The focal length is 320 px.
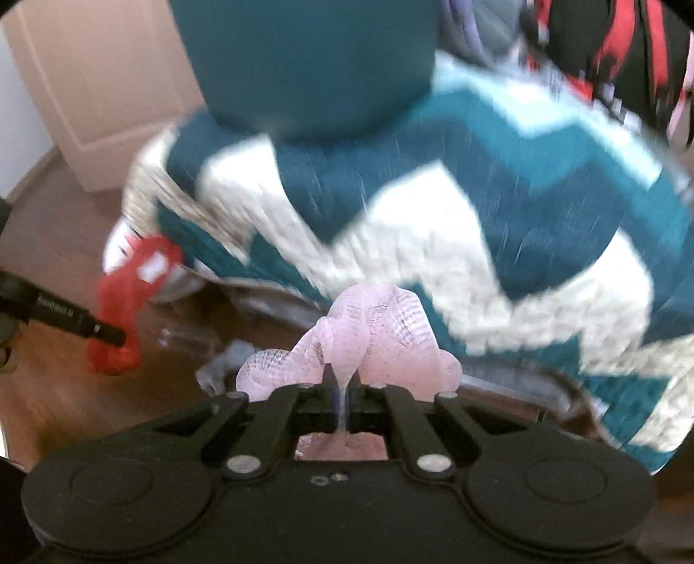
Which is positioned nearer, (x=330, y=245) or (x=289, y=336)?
(x=330, y=245)

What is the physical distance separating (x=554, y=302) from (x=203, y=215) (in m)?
0.32

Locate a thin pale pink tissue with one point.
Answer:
[369, 330]

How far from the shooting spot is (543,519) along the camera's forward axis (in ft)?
0.11

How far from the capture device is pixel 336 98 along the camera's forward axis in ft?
0.64

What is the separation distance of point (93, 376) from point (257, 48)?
0.72 metres

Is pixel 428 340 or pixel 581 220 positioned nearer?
pixel 428 340

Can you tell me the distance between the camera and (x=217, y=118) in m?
0.27

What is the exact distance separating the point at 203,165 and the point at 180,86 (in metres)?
0.59

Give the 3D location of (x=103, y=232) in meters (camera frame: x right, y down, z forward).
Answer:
(-0.749, -0.187, 0.796)

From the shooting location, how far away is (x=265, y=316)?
1.979ft

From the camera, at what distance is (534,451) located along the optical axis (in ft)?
0.17

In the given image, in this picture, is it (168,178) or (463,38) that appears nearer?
(168,178)

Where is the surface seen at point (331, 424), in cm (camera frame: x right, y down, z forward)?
(-0.3, 4.1, 9.3)

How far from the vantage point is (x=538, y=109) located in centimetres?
27.0

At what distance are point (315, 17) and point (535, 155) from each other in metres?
0.20

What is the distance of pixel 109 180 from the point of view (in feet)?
2.88

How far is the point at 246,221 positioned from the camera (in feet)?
0.87

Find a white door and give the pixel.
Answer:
(100, 86)
